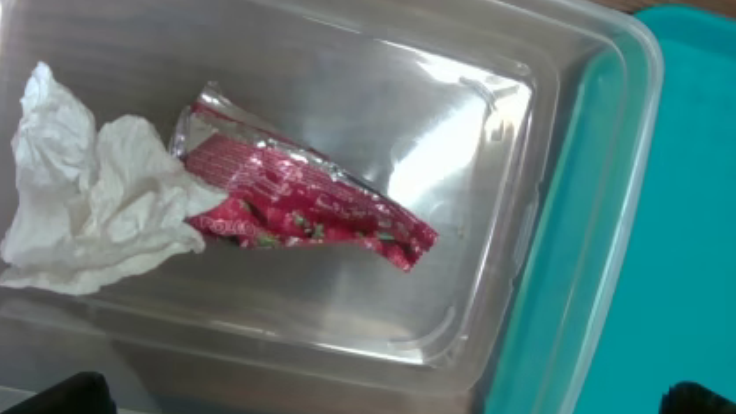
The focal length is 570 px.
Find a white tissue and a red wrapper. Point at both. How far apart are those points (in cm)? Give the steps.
White tissue: pixel (111, 194), depth ≈ 23.8 cm
Red wrapper: pixel (300, 203), depth ≈ 25.9 cm
Offset in the image plane ≈ 7.6 cm
Depth offset = 25.9 − 23.8 = 2.1 cm
Straight-line distance = √(offset in the image plane² + depth offset²) = √(7.6² + 2.1²) = 7.9 cm
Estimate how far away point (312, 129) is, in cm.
29.0
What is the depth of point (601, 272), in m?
0.207
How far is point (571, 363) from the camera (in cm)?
20.9
